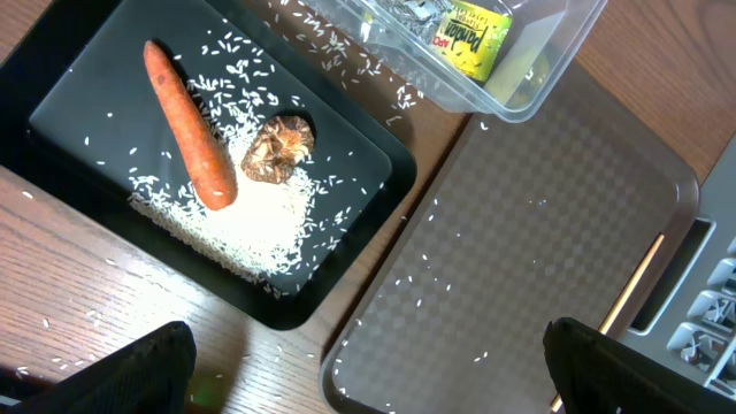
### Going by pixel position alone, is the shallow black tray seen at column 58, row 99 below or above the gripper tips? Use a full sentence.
In the picture, the shallow black tray seen at column 58, row 99 is above the gripper tips.

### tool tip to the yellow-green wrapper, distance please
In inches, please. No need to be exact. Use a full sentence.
From the fingertips, the distance to the yellow-green wrapper comes to 12 inches.

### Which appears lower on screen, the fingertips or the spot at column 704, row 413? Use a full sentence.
In the image, the spot at column 704, row 413 appears lower than the fingertips.

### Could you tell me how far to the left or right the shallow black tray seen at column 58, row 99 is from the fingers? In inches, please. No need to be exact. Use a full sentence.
Lining my fingers up with the shallow black tray seen at column 58, row 99 takes a sideways move of 9 inches to the left.

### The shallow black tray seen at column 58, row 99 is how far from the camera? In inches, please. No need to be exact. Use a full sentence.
The shallow black tray seen at column 58, row 99 appears at a camera distance of 11 inches.

